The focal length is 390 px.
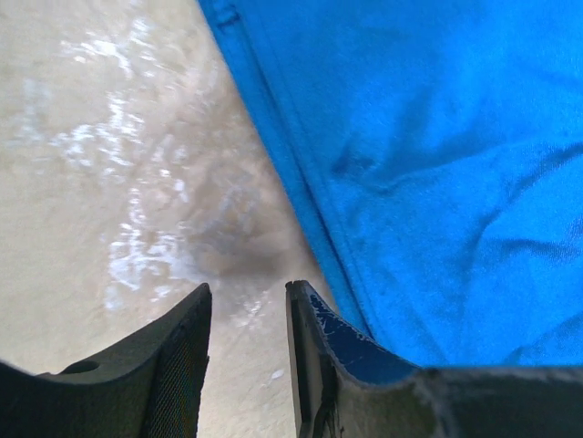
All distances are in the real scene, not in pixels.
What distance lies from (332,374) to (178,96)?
0.358 ft

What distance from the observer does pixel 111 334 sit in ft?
0.53

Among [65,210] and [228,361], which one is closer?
[65,210]

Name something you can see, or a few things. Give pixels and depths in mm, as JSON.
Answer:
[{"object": "napkin", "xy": [475, 163], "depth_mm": 158}]

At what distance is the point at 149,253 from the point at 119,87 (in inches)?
2.47

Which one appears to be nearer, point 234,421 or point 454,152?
point 454,152

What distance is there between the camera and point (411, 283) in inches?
6.68

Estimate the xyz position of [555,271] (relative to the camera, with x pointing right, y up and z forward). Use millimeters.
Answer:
(117, -23, 176)

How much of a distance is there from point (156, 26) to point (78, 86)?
0.03 m

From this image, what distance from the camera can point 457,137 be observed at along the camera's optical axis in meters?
0.15

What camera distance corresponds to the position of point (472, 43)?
0.475 ft

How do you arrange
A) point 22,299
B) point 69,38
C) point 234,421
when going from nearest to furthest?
point 69,38 → point 22,299 → point 234,421

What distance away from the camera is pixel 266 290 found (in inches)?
6.46

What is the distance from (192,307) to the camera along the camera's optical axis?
11.4 centimetres

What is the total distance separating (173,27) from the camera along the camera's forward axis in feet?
0.43

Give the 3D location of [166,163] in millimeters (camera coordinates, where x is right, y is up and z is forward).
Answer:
(-47, 21, 144)

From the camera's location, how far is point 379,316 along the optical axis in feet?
0.57

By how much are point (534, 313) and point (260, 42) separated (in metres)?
0.17
